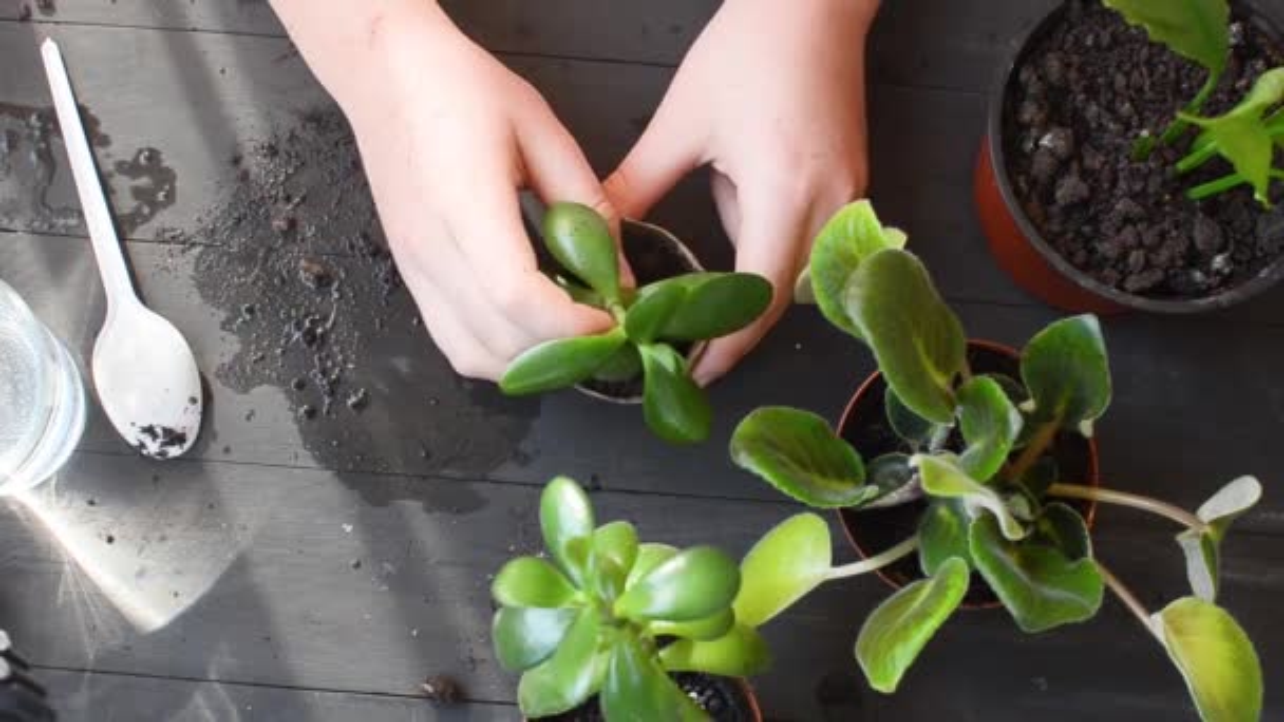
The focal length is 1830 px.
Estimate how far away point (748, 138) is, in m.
0.64
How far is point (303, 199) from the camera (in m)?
0.71
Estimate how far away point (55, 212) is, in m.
0.72
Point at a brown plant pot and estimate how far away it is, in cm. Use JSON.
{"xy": [909, 516], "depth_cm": 64.0}
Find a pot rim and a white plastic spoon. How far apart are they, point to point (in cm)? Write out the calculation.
Pot rim: pixel (850, 419), depth ≈ 64.5 cm
White plastic spoon: pixel (129, 328), depth ≈ 70.0 cm
Difference across the image ≈ 27.1 cm
Depth difference = 70.0 − 64.5 = 5.5 cm
Distance = √(difference across the image² + depth difference²) = √(27.1² + 5.5²) = 27.7 cm
